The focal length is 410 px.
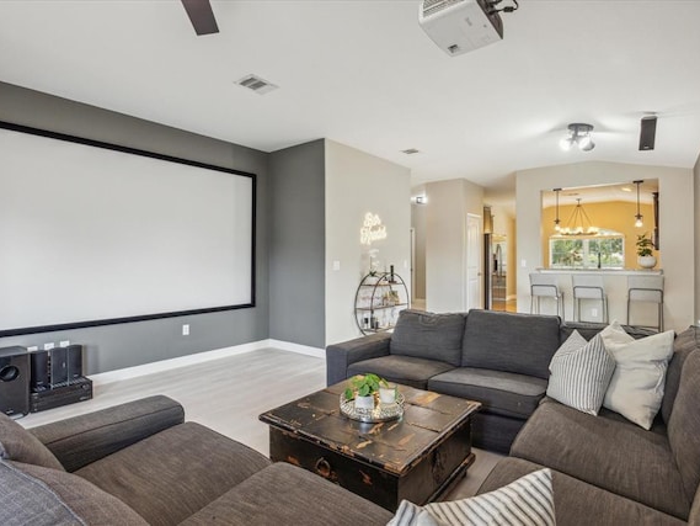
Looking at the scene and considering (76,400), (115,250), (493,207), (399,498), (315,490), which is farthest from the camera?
(493,207)

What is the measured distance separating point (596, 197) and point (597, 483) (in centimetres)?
973

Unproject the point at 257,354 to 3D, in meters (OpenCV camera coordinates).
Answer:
(-1.21, 1.20, 5.43)

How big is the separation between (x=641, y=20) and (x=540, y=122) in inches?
80.6

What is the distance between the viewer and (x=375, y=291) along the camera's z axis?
20.1 ft

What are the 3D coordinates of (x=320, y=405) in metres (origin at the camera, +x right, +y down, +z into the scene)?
(-0.17, 0.80, 2.32)

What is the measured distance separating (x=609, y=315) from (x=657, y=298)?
734mm

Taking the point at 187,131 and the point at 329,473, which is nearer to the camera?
the point at 329,473

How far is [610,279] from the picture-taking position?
6.36m

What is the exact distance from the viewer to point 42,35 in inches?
113

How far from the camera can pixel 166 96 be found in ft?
12.8

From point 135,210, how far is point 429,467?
13.0 ft

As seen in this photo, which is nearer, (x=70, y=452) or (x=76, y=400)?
(x=70, y=452)

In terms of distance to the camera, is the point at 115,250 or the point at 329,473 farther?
the point at 115,250

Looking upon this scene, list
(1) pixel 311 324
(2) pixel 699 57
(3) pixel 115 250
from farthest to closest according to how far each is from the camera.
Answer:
(1) pixel 311 324 → (3) pixel 115 250 → (2) pixel 699 57

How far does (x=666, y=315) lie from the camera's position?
5.90m

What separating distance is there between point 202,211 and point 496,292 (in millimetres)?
6971

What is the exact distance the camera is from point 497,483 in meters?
1.44

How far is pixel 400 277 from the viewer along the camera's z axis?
6.57 meters

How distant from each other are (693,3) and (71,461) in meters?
3.81

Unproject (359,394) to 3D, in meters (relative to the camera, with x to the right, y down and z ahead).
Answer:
(0.05, 0.69, 2.15)

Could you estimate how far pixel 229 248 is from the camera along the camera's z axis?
17.6 ft

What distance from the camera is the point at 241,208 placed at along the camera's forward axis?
18.1 feet
